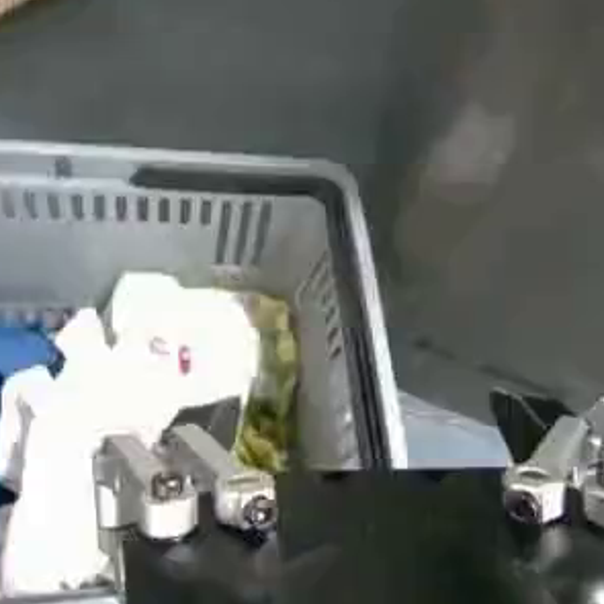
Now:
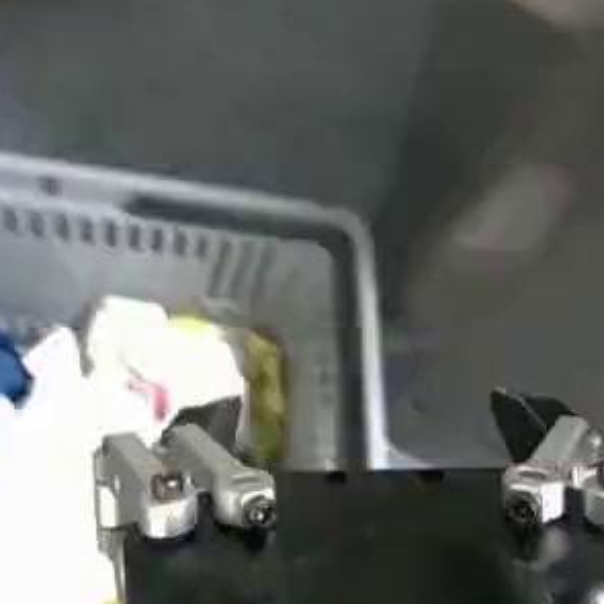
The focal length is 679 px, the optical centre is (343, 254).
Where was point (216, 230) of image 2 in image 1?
[216, 194]
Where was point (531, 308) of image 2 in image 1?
[508, 222]
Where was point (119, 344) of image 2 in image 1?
[140, 316]
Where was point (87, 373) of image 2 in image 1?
[111, 346]
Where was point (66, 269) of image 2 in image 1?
[85, 250]
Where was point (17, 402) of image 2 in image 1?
[53, 374]
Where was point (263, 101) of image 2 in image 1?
[248, 98]
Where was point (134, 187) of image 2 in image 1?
[137, 160]
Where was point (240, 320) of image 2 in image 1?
[248, 283]
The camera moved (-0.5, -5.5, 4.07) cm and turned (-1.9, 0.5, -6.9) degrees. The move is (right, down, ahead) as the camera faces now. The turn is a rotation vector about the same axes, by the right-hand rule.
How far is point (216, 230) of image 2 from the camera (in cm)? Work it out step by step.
In image 1: (216, 194)
Lens distortion: small
With the camera's turn undone = (216, 194) rotated by (1.9, -0.5, 6.9) degrees = (219, 156)
Parallax in y = 156 - 230 = -74 px
Pixels from centre = 156 - 254 = -98 px
Depth = (focal length * move down - pixels from centre * move ahead) / parallax = (679 * (-5.5) - (-98) * 4.07) / (-74) = (-3734.5 - (-398.86)) / (-74) = -3335.64 / (-74) = 45.1 cm
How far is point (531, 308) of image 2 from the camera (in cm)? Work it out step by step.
In image 1: (508, 222)
Lens distortion: small
With the camera's turn undone = (508, 222) rotated by (1.9, -0.5, 6.9) degrees = (506, 219)
Parallax in y = 219 - 308 = -89 px
Pixels from centre = 219 - 254 = -35 px
Depth = (focal length * move down - pixels from centre * move ahead) / parallax = (679 * (-5.5) - (-35) * 4.07) / (-89) = (-3734.5 - (-142.45)) / (-89) = -3592.05 / (-89) = 40.4 cm
